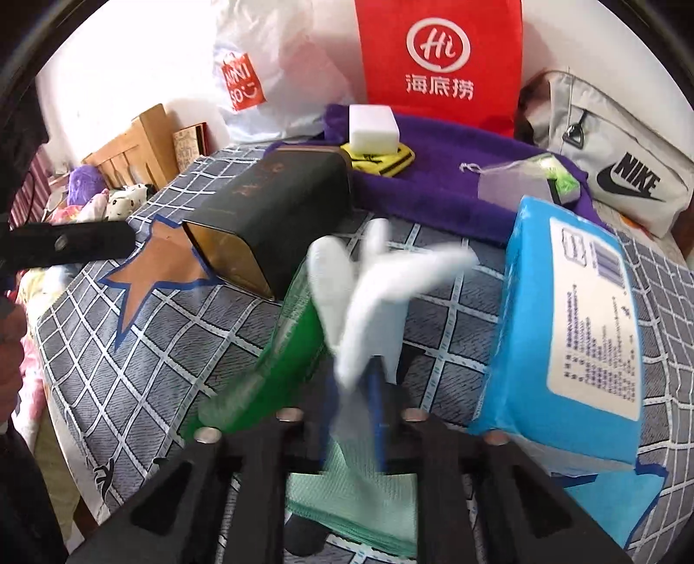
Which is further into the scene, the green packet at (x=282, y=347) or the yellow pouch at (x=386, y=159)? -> the yellow pouch
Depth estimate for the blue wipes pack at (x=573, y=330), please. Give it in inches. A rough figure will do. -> 3 in
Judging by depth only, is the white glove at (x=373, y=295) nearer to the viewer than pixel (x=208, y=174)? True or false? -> true
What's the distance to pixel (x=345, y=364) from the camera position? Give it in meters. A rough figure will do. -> 0.10 m
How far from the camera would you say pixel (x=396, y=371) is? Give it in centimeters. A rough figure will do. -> 14 cm
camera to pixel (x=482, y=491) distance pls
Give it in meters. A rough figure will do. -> 0.05 m
